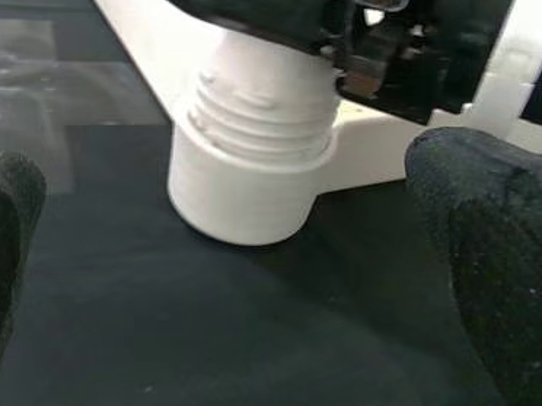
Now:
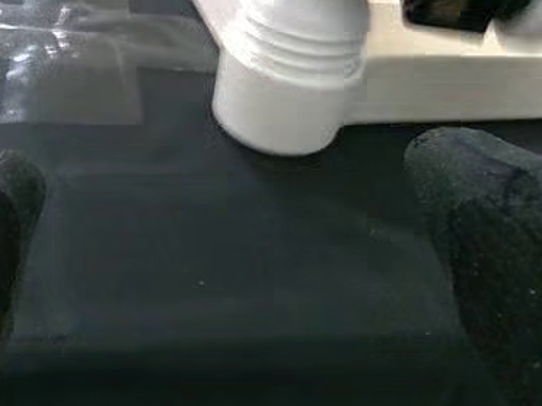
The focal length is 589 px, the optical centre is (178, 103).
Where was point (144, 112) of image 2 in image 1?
[74, 177]
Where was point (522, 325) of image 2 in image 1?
on the gripper
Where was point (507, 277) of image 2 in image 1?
on the gripper
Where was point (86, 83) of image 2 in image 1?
[8, 148]
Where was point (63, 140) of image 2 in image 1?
out of view
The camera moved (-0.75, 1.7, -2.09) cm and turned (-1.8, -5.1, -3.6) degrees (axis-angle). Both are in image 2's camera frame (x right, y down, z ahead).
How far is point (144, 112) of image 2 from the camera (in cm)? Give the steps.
In image 1: (74, 177)
Lens distortion: small
With the camera's turn undone = (74, 177) rotated by (1.8, 5.1, 3.6) degrees = (124, 153)
Disparity in y = 153 − 112 = 41 px
Pixels from centre = 153 − 103 = 50 px
Depth = (focal length × move down − pixels from centre × move ahead) / disparity = (589 × 1.7 − 50 × (-2.09)) / 41 = (1001.3 − (-104.5)) / 41 = 1105.8 / 41 = 27.0 cm
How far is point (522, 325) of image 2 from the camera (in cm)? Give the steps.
In image 1: it moves with the camera, so can't triangulate
Depth ≈ 6.9 cm
